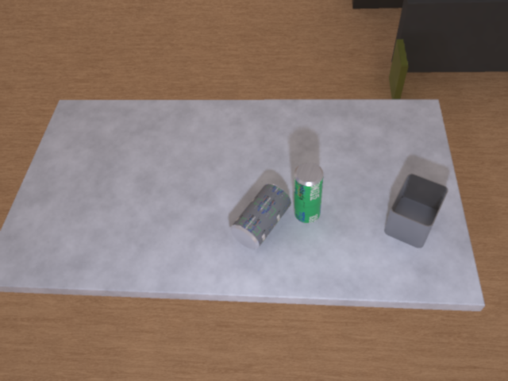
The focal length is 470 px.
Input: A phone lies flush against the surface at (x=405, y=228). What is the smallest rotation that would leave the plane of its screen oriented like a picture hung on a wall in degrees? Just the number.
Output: 0
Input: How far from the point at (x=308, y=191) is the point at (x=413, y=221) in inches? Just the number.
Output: 7.7
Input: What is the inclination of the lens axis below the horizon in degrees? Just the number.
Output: 54
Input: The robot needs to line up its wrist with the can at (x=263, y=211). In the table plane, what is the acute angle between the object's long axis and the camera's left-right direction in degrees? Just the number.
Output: 55
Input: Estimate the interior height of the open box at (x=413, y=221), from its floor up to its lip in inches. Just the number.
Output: 3.0
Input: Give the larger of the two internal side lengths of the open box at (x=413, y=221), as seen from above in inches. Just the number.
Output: 3.9
